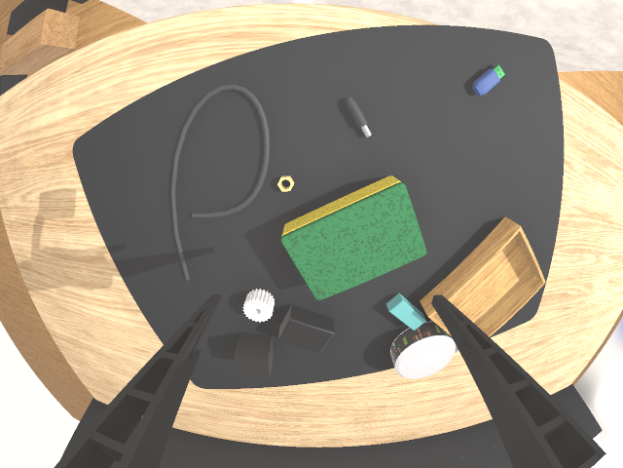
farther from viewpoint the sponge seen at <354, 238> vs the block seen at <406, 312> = The block
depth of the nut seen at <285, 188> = 0.231 m
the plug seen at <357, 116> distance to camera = 0.203 m
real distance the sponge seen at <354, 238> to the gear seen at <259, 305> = 0.125 m
